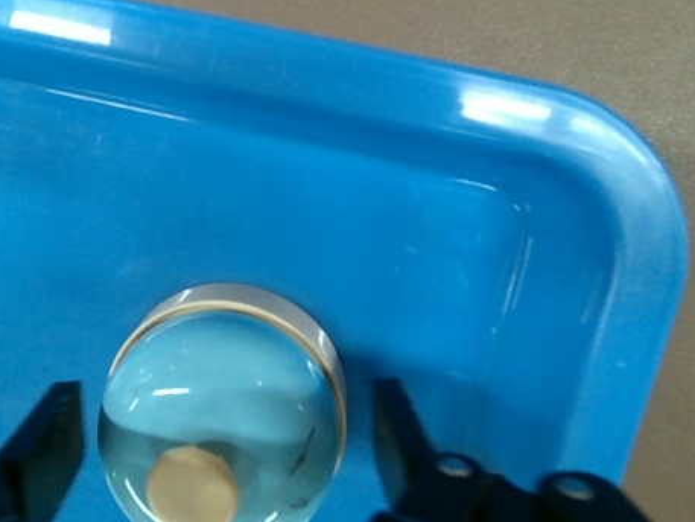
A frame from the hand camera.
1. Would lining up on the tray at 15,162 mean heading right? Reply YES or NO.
NO
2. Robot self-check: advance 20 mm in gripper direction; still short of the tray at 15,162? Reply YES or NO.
NO
